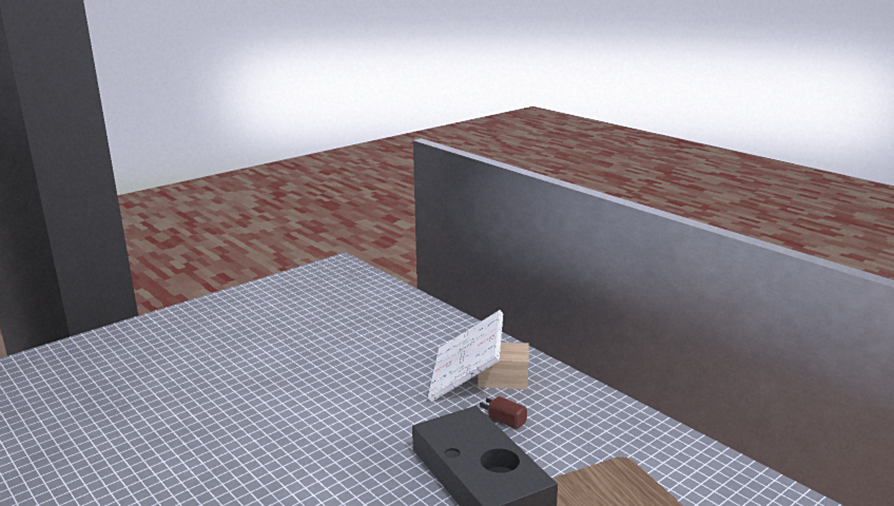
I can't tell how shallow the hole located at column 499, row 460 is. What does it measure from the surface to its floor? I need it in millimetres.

Roughly 24 millimeters.

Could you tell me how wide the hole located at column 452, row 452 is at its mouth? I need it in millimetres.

Roughly 17 millimeters.

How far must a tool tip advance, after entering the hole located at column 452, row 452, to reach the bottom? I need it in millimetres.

Roughly 3 millimeters.

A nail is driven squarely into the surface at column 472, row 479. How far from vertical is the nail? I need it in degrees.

Roughly 0°.

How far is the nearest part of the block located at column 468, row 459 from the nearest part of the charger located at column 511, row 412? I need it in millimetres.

Roughly 25 millimeters.

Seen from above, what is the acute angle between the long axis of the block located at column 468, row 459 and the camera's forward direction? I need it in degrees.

Roughly 28°.

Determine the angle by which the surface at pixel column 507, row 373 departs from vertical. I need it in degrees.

Roughly 0°.

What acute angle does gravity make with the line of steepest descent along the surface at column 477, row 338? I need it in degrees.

Roughly 53°.

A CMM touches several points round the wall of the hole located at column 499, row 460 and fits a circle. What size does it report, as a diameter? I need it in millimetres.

Roughly 41 millimeters.

